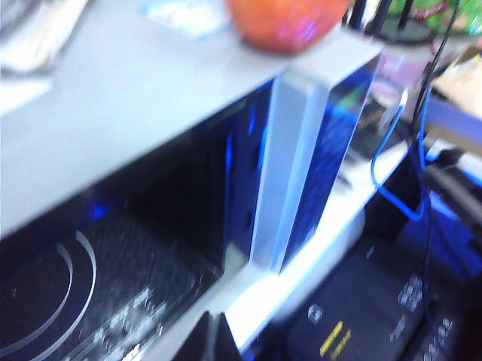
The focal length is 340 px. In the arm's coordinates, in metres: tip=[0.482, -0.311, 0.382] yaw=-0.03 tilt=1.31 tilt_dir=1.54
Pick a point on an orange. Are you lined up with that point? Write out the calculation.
Orange: pixel (285, 21)
Going straight down, the gripper lands at: (215, 331)
Error right in the image: about 0.027 m
Error up in the image: about 0.150 m
Image right, in the arm's axes = (cos(yaw), sin(yaw)) = (cos(-0.03), sin(-0.03)) = (1.000, -0.030)
Image up, in the arm's axes = (-sin(yaw), cos(yaw)) = (0.030, 1.000)
Move = error right * image right + error up * image up = 0.027 * (1.000, -0.030) + 0.150 * (0.030, 1.000) = (0.032, 0.149) m
Goal = tip + move = (0.482, -0.311) + (0.032, 0.149) = (0.514, -0.162) m
Distance to move = sqrt(0.032^2 + 0.149^2) = 0.152 m
Lined up (within 0.02 m)? 0.152 >= 0.02, so no
